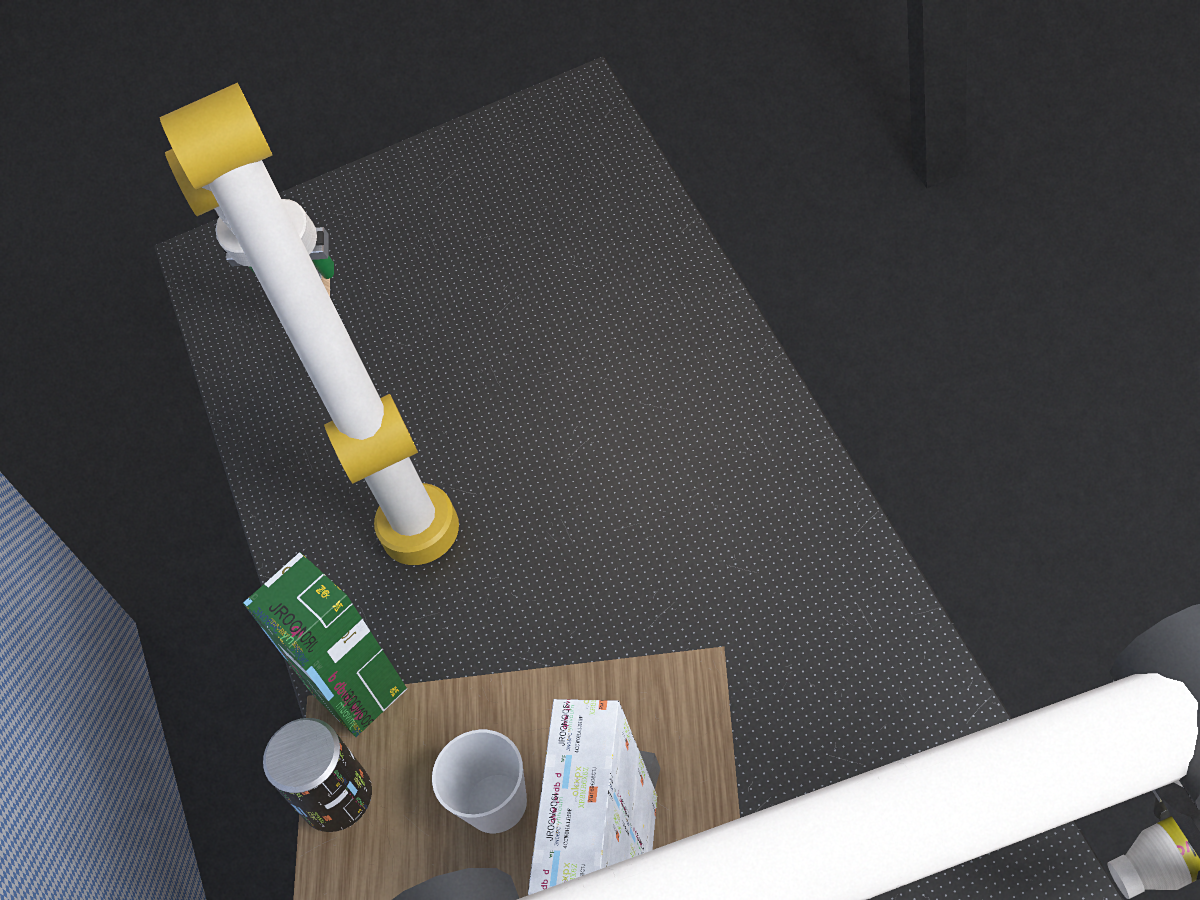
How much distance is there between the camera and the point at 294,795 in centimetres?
149.5

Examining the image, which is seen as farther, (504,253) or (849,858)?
(504,253)

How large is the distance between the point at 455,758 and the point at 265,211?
1.756 ft

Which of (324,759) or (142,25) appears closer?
(324,759)

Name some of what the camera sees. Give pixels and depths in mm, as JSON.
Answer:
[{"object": "bottle", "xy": [1156, 861], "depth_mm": 1214}, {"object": "can", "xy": [317, 774], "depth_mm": 1490}]

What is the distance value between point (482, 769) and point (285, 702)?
1036 millimetres

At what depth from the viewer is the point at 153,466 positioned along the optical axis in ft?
9.29

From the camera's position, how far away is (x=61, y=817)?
1.92 meters

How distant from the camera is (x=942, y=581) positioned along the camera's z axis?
95.92 inches

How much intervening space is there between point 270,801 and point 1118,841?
1215 millimetres

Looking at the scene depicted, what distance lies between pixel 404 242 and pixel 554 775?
0.86 m

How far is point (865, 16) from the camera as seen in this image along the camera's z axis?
123.09 inches

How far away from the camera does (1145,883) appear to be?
1220 mm

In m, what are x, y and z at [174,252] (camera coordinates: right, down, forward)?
(-0.536, -0.249, 2.052)

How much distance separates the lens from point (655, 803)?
5.005 ft

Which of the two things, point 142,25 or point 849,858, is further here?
point 142,25

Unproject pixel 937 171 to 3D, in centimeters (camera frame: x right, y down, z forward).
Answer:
(58.7, -48.5, 283.3)

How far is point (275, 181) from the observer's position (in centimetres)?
317.0
